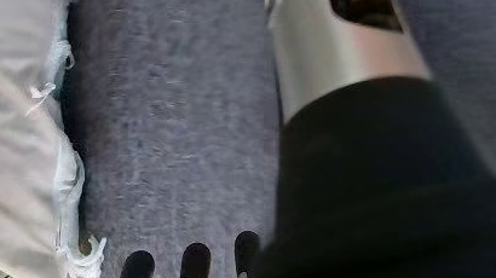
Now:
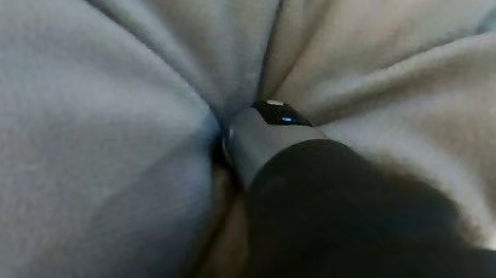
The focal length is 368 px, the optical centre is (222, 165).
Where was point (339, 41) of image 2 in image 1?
out of view
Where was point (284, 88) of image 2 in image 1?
out of view
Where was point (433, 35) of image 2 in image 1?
out of view
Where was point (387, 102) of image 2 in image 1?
out of view
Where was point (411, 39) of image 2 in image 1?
out of view
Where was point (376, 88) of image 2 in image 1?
out of view
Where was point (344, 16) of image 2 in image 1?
out of view
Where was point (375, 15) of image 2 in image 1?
out of view
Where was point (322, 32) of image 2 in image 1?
out of view
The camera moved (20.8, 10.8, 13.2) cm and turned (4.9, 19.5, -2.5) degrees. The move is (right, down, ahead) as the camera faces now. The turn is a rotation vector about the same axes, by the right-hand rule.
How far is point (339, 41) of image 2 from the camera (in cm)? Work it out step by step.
Match in image 1: out of view, so can't triangulate
Depth by eye ≈ 10.1 cm
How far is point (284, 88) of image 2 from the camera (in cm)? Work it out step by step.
Match in image 1: out of view, so can't triangulate
Depth by eye ≈ 10.4 cm
